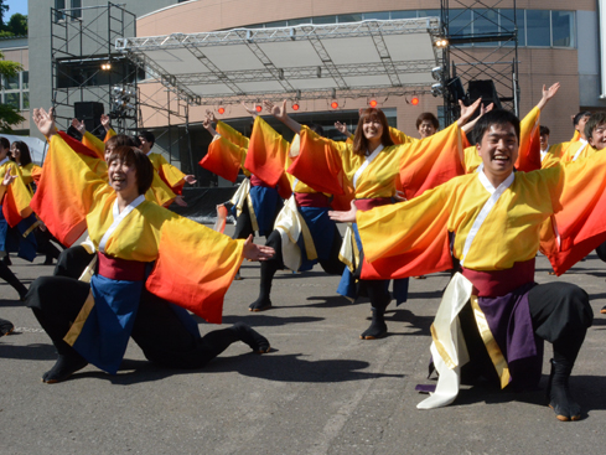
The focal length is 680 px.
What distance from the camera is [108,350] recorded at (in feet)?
12.4

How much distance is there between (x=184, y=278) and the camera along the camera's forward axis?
144 inches

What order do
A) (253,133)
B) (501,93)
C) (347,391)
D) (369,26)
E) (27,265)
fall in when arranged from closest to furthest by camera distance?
(347,391) → (253,133) → (27,265) → (369,26) → (501,93)

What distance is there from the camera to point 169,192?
7064mm

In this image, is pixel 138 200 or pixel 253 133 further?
pixel 253 133

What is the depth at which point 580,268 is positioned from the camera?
25.8 feet

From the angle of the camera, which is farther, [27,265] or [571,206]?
[27,265]

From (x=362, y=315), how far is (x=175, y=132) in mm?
23087

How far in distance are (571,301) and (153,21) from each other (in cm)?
2728

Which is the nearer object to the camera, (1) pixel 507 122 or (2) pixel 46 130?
(1) pixel 507 122

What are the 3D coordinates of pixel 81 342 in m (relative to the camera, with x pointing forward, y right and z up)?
(3.74, -1.21, -0.63)

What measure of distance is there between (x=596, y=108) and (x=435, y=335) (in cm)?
2331

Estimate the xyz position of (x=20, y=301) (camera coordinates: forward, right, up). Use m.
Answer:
(6.68, -2.76, -0.72)

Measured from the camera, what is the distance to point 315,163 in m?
5.54

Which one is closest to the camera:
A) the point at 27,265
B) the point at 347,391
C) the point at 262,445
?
the point at 262,445

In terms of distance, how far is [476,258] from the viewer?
324cm

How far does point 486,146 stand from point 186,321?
6.46 ft

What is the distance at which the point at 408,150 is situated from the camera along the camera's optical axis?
16.8 ft

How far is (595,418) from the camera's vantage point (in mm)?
3040

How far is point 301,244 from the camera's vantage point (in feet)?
20.0

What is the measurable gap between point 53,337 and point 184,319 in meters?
0.71

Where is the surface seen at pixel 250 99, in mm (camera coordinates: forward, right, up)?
(20849, -1601, 3929)

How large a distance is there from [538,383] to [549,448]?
650mm
